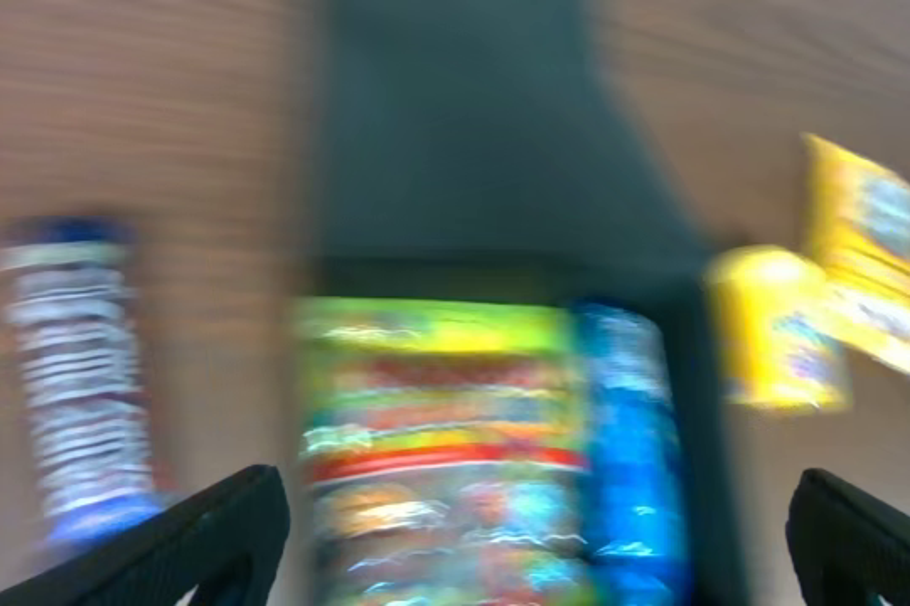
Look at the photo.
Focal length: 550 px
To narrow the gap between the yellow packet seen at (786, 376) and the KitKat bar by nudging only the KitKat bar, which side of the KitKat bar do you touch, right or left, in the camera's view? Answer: left
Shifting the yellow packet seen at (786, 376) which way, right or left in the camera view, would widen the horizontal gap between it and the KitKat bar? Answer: right
